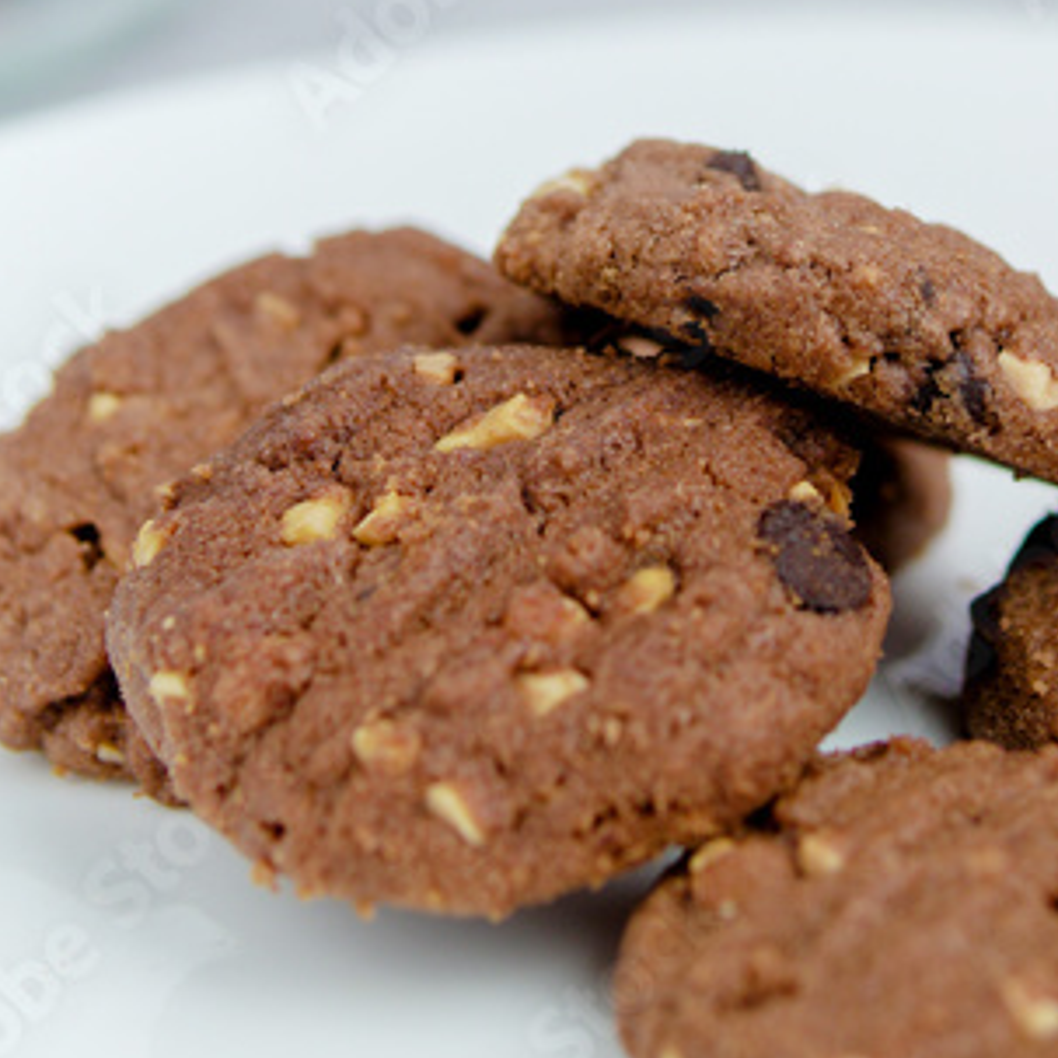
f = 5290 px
the chocolate cookie at [494, 623] measured width:
4.8cm
